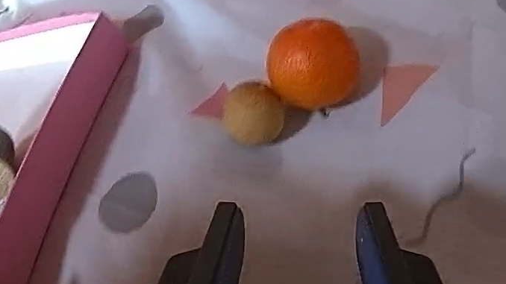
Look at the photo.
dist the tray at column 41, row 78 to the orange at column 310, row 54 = 20 cm
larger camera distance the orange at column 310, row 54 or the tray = The tray
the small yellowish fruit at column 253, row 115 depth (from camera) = 18 cm
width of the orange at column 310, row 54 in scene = 4 cm
